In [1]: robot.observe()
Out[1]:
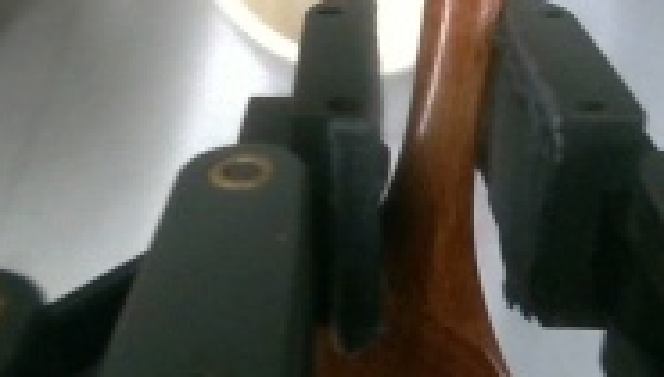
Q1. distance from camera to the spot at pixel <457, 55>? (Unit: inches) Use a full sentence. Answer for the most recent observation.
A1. The distance between the lens and the spot at pixel <457, 55> is 3.7 inches.

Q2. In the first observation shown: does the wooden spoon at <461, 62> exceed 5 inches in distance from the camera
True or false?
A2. False

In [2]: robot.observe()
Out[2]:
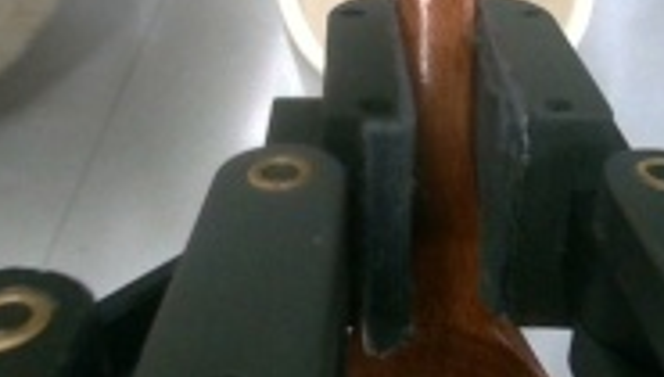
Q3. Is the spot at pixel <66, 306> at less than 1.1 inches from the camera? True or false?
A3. False

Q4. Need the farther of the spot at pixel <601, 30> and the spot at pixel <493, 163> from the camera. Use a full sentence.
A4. Between the spot at pixel <601, 30> and the spot at pixel <493, 163>, the more distant from the lens is the spot at pixel <601, 30>.

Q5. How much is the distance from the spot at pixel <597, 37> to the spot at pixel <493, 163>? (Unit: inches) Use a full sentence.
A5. The real-world distance between the spot at pixel <597, 37> and the spot at pixel <493, 163> is approximately 5.6 inches.

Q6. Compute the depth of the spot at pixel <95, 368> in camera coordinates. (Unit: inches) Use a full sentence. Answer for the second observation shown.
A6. The range from the camera to the spot at pixel <95, 368> is 2.6 inches.

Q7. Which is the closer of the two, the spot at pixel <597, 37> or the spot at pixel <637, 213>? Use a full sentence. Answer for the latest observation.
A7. Between the spot at pixel <597, 37> and the spot at pixel <637, 213>, the one closer to the camera is the spot at pixel <637, 213>.

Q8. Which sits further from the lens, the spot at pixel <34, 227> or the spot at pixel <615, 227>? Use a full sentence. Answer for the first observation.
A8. Checking the spot at pixel <615, 227> against the spot at pixel <34, 227>, the farther from the camera turns out to be the spot at pixel <34, 227>.

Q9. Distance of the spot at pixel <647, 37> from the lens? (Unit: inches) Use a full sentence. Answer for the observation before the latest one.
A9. The spot at pixel <647, 37> has a depth from the camera of 7.8 inches.

